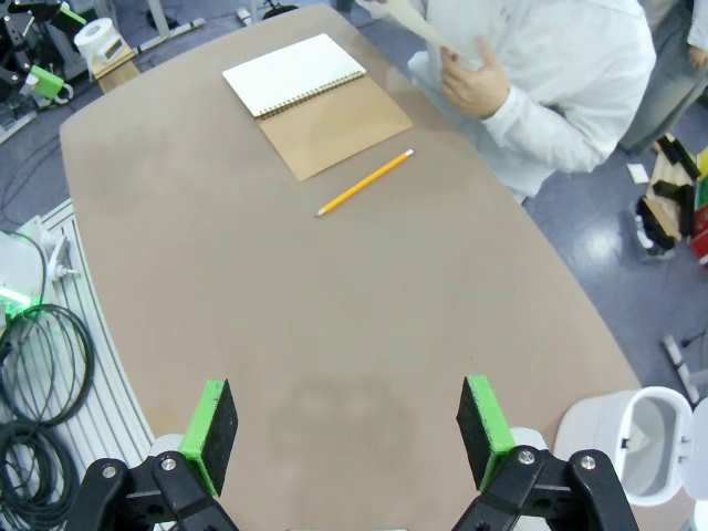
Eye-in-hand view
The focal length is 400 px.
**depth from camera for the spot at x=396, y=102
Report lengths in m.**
0.616 metres

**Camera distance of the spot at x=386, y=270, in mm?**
515 millimetres

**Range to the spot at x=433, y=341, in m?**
0.487 metres

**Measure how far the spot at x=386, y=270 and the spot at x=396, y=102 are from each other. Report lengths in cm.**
29.5 centimetres

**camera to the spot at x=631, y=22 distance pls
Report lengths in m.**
0.373 metres

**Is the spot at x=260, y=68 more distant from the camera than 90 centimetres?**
No

